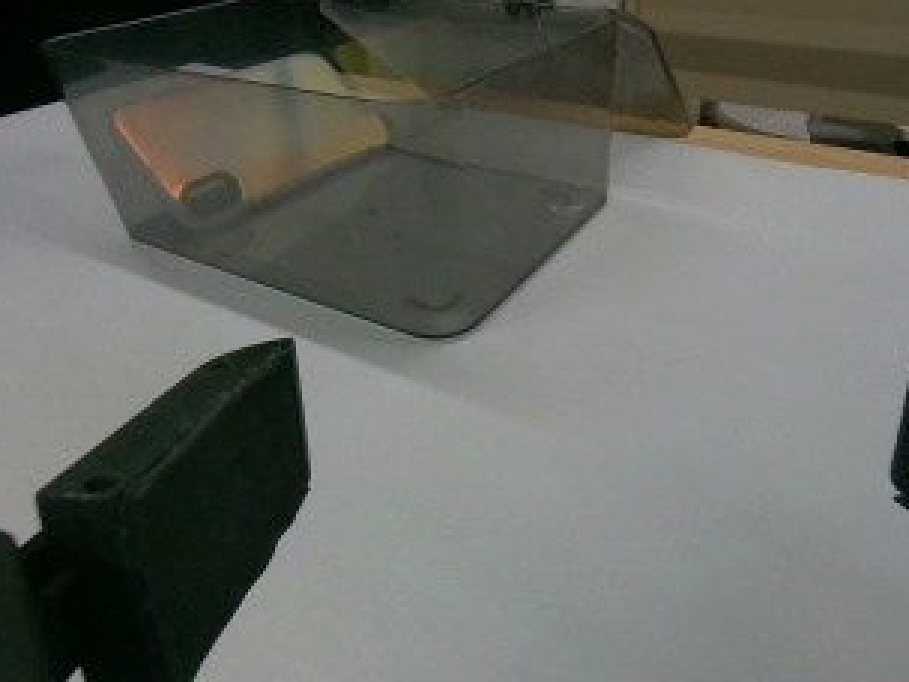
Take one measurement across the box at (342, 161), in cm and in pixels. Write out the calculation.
True size ≈ 25.2 cm
Edge pixels: (90, 153), (604, 170)
Size in pixels = √((604 - 90)² + (170 - 153)²) = 514 px
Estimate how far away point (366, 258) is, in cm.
25.6
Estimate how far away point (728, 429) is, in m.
0.224
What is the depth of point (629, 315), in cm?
27.8
